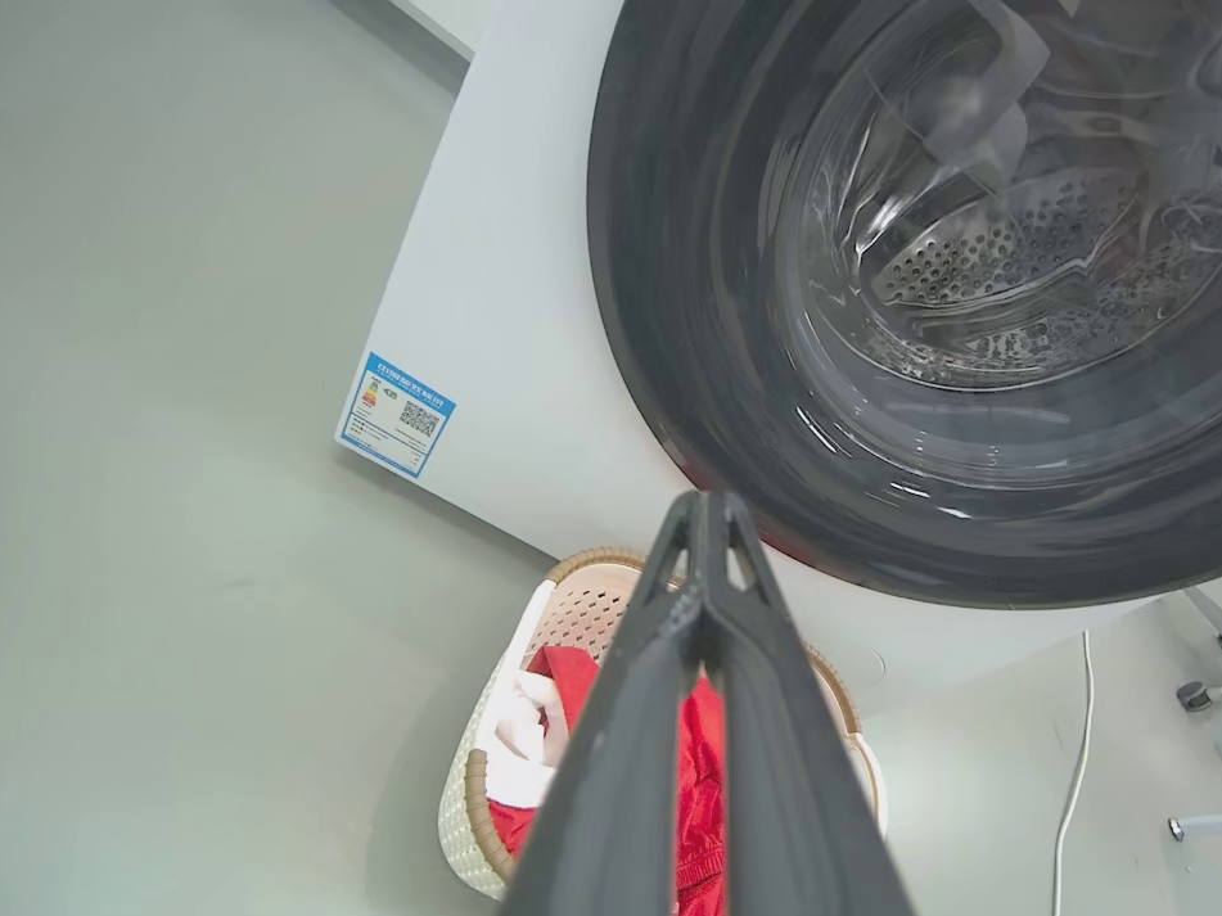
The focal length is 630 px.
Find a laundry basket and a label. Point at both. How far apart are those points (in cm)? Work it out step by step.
Laundry basket: pixel (573, 612), depth ≈ 48.9 cm
Label: pixel (396, 413), depth ≈ 47.8 cm
Offset across the image ≈ 20.5 cm
Depth offset = 48.9 - 47.8 = 1.1 cm
Straight-line distance = √(offset across the image² + depth offset²) = √(20.5² + 1.1²) = 20.5 cm
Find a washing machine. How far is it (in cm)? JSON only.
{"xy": [1019, 280], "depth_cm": 38.0}
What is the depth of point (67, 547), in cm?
39.6
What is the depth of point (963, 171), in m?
0.341
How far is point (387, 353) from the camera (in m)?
0.439
